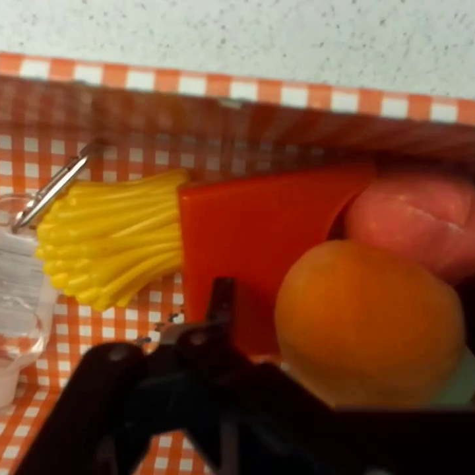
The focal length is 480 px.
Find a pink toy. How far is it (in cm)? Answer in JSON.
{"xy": [421, 220], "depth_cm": 15.5}
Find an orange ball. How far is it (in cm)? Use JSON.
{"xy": [369, 322], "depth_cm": 13.3}
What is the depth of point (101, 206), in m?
0.18
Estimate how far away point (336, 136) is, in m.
0.14
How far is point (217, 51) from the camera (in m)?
0.19
